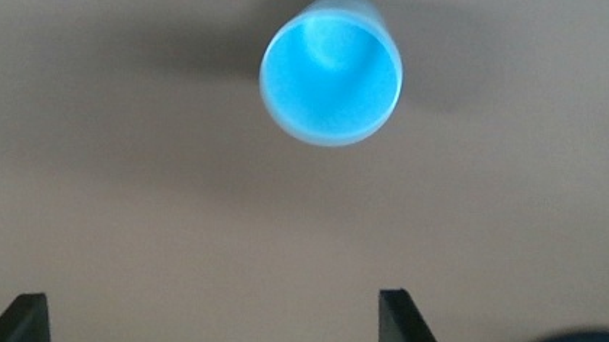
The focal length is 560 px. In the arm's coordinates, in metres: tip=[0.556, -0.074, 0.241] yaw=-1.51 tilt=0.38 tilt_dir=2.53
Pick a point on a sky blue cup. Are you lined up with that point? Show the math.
Sky blue cup: at (331, 73)
Going straight down, the gripper lands at: (319, 40)
Error right in the picture ≈ 0.010 m
Error up in the picture ≈ -0.023 m
Picture right, in the arm's axes = (cos(yaw), sin(yaw)) = (cos(-1.51), sin(-1.51)) = (0.061, -0.998)
Picture up, in the arm's axes = (-sin(yaw), cos(yaw)) = (0.998, 0.061)
Move = error right × picture right + error up × picture up = 0.010 × (0.061, -0.998) + (-0.023) × (0.998, 0.061) = (-0.022, -0.011) m
New position = tip + move = (0.556, -0.074) + (-0.022, -0.011) = (0.534, -0.085) m
Length of the move = √((-0.022)² + (-0.011)²) = 0.025 m
Lined up (within 0.02 m)? 0.025 ≥ 0.02, so no
